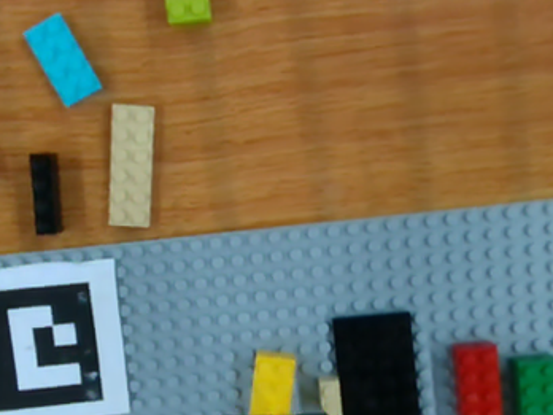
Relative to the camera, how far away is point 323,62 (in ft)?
0.946

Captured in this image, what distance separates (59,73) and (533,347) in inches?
8.68

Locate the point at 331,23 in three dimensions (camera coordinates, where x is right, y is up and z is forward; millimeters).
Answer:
(22, 72, 287)

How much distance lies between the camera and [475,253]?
29.2 centimetres

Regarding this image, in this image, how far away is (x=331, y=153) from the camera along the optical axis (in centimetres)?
29.1

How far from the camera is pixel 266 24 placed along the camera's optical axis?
287 mm

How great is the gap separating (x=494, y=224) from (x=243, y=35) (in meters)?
0.126

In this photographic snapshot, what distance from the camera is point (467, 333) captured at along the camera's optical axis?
296 mm

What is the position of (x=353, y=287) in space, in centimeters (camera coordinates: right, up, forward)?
(3.2, -3.3, 29.3)

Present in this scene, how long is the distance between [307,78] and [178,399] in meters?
0.142

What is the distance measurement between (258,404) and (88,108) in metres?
0.137

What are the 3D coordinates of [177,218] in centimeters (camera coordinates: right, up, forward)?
(-4.1, -0.5, 29.3)

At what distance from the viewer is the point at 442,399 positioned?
0.297 m

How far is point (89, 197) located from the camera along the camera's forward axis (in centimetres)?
29.2

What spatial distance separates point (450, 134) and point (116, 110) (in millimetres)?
133

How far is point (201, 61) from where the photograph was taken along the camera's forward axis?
28.8 centimetres

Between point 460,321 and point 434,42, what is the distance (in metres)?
0.114

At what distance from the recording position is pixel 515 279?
0.293m
